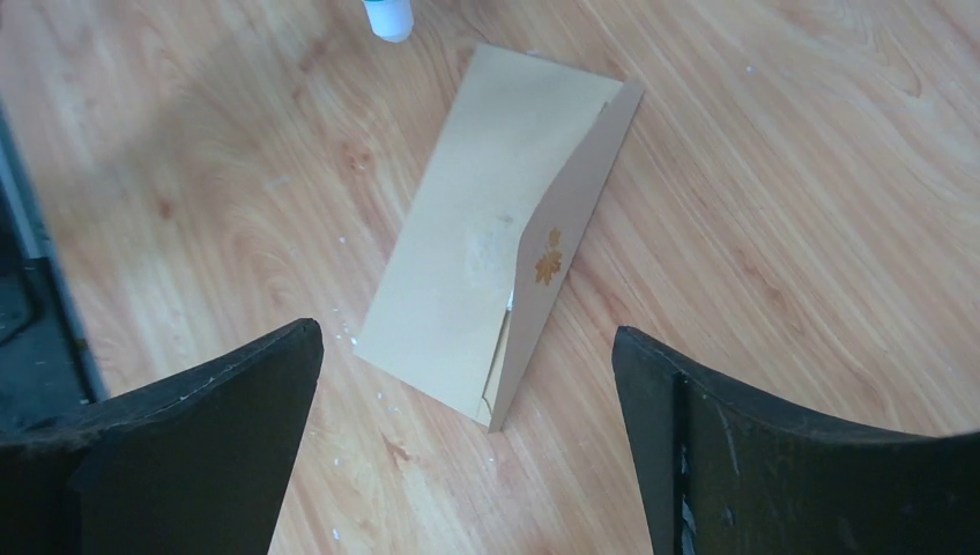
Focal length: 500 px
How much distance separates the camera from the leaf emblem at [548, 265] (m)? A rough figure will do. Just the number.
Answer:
0.28
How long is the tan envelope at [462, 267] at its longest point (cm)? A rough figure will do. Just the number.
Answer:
22
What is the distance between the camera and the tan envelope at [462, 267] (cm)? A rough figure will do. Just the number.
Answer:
31
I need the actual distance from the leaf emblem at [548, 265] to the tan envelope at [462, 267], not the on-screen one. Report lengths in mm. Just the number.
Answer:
59
